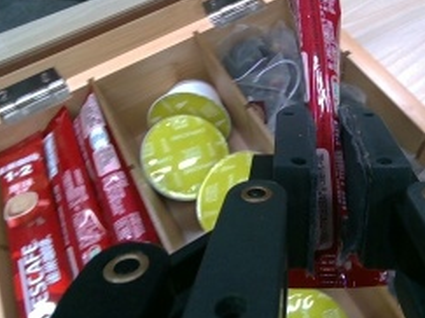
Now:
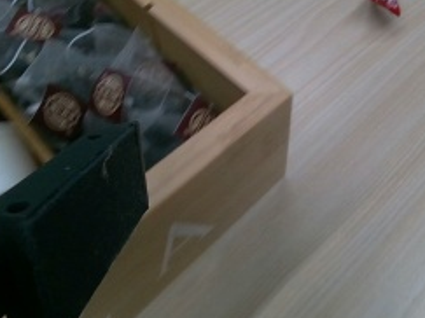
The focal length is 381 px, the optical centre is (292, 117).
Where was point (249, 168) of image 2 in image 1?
out of view
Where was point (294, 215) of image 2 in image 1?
out of view
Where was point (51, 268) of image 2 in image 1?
on the gripper
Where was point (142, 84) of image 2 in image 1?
out of view
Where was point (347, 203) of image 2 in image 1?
out of view
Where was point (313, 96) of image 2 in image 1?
out of view
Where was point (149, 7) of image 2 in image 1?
out of view
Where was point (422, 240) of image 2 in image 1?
out of view
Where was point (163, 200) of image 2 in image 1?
out of view
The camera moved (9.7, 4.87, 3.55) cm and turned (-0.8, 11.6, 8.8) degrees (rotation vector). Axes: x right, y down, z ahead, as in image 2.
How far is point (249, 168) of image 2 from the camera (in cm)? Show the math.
Same point in image 1: out of view, so can't triangulate
Estimated depth ≈ 16.5 cm
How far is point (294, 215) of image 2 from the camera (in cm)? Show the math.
Same point in image 1: out of view, so can't triangulate
Estimated depth ≈ 19.9 cm
